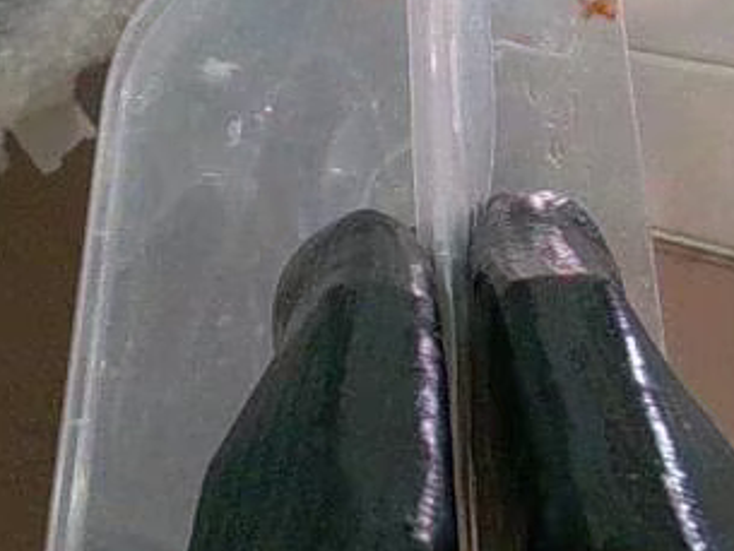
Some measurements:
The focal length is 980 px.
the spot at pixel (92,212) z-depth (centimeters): 19.3
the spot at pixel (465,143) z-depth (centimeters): 9.7
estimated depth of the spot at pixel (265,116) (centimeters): 16.9
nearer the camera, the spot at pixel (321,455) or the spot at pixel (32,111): spot at pixel (321,455)
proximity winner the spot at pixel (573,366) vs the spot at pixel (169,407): spot at pixel (573,366)
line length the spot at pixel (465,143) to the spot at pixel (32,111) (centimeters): 26.3
